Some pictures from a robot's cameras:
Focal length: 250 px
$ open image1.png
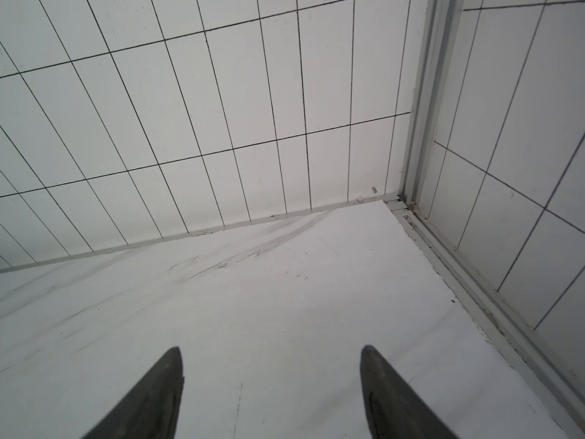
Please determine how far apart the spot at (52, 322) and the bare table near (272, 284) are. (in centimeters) 34.6
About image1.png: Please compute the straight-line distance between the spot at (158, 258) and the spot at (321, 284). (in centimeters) 29.7
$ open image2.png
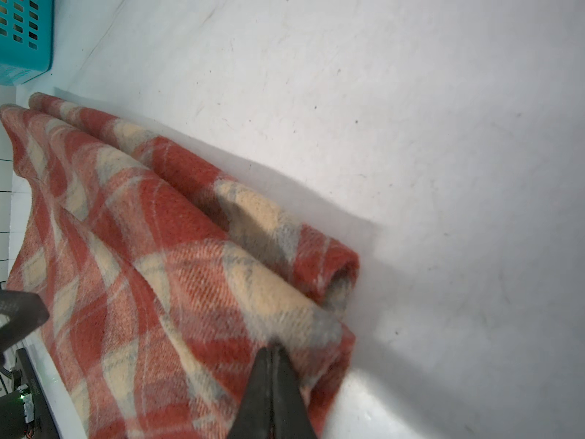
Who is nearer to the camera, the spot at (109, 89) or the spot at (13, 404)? spot at (109, 89)
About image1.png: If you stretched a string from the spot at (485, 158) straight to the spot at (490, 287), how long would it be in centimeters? 15.1
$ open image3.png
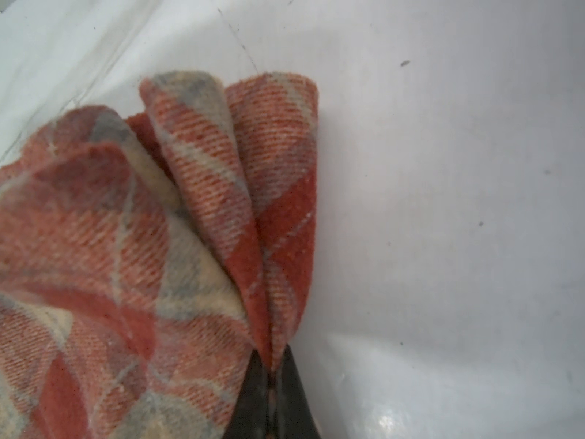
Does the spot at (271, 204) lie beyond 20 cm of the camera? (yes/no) No.
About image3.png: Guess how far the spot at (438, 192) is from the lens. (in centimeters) 9.0
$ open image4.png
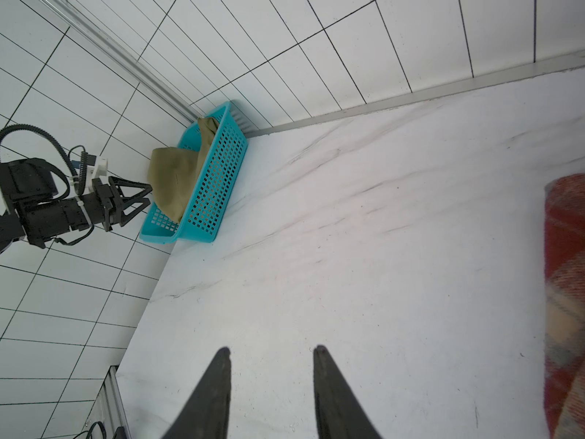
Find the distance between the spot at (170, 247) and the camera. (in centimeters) 74.8
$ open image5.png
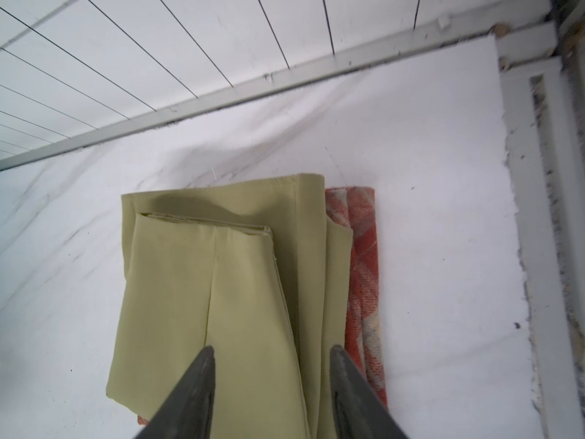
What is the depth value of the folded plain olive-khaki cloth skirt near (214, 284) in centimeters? 18.1
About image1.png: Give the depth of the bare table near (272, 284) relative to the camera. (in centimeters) 36.0
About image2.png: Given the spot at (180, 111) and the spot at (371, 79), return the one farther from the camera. spot at (180, 111)
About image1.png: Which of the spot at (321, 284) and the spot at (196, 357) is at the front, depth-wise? spot at (196, 357)
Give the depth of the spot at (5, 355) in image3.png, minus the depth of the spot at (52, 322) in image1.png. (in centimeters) -24.2
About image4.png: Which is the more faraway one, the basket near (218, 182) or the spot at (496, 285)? basket near (218, 182)
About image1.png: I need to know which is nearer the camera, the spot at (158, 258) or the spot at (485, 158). spot at (485, 158)
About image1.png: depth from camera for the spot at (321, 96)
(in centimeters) 40.0
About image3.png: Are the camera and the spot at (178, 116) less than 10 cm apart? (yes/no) Yes.
